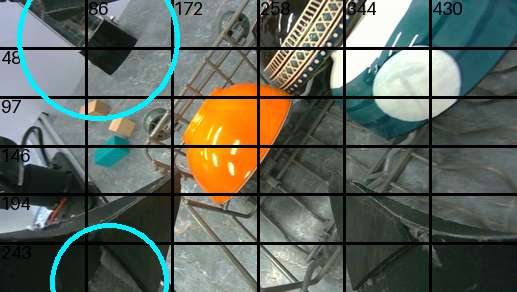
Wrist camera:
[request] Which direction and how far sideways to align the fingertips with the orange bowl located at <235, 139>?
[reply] Left by 1.4 cm.
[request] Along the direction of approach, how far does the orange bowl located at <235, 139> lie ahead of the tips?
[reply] 4.3 cm.
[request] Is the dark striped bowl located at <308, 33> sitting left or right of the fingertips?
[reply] Right.
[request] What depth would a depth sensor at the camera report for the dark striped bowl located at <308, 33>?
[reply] 19.2 cm.
